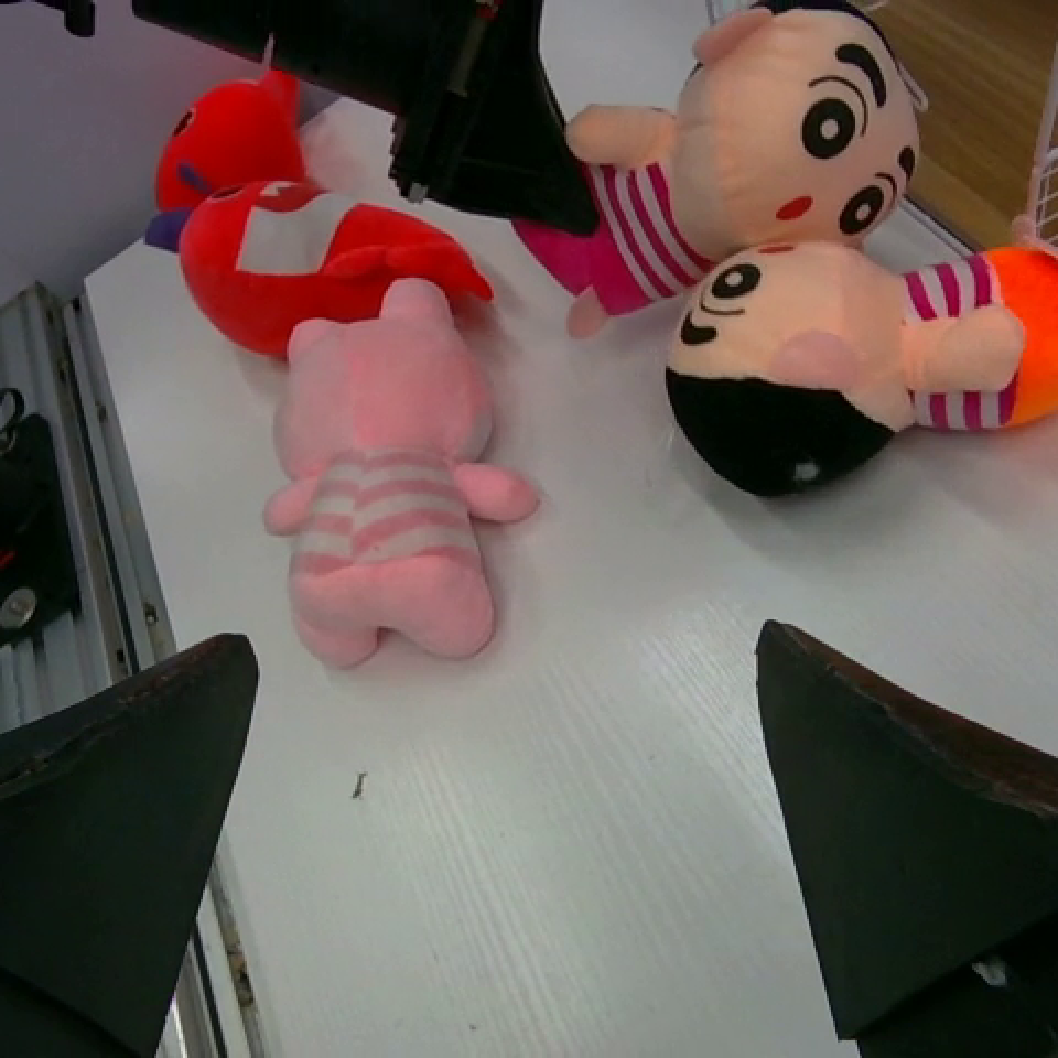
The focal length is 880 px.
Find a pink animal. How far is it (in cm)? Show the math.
Location: (384, 413)
Opposite edges: (266, 518), (479, 454)
Size in pixels = √((479 - 266)² + (518 - 454)²) = 222 px
Actual size ≈ 11.2 cm
Depth = focal length · actual size / size in pixels = 880 · 11.2 / 222 = 44.4 cm
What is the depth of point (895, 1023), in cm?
9.2
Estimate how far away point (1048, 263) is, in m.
0.32
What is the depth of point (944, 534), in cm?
35.7
